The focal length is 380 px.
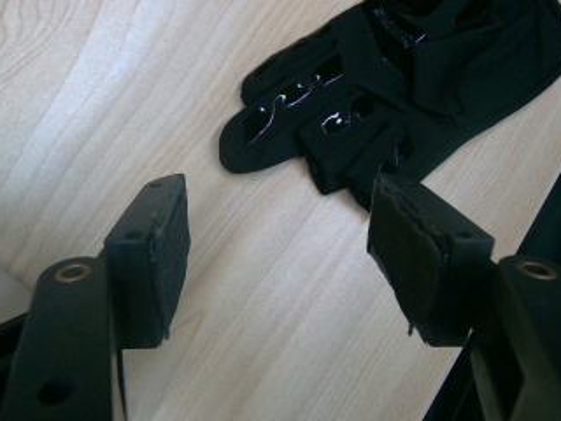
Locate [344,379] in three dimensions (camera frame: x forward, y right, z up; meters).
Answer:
(0.190, 0.031, -0.084)

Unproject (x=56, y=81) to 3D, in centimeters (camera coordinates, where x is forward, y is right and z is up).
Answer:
(17.1, -10.5, 6.1)

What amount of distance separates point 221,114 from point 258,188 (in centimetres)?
4.1

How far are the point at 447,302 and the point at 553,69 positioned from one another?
21.8cm

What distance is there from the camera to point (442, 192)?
216mm

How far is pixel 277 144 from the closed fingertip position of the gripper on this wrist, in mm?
81

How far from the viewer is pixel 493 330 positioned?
75 millimetres

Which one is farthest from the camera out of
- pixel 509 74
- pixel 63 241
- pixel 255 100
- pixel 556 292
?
pixel 509 74

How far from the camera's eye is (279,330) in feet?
0.606

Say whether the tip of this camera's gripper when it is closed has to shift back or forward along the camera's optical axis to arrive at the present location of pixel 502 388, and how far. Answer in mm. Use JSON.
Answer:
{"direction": "back", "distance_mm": 39}

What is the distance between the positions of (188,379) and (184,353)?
1.2 centimetres

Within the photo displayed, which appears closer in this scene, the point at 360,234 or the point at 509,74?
the point at 360,234

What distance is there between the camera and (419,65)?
19.9cm

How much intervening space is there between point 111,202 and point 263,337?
96mm

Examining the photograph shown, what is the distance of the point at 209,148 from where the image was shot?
18.6cm

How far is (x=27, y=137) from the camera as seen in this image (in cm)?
16.5

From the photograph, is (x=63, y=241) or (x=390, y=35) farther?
(x=390, y=35)

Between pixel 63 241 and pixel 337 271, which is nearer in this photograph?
pixel 63 241

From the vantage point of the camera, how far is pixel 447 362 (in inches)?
8.09

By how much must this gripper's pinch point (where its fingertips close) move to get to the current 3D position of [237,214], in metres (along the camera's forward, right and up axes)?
(0.078, -0.018, -0.007)

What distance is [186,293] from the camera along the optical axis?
0.576ft

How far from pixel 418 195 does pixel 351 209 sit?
10.4 centimetres

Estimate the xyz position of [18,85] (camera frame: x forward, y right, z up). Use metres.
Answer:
(0.166, -0.121, 0.058)

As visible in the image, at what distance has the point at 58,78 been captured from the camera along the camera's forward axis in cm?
17.1

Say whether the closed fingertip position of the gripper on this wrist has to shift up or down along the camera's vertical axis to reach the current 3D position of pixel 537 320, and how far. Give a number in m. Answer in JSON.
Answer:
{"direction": "down", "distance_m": 0.022}

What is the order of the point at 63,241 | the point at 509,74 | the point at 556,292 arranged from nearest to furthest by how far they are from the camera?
the point at 556,292 → the point at 63,241 → the point at 509,74

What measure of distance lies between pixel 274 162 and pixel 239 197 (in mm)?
24
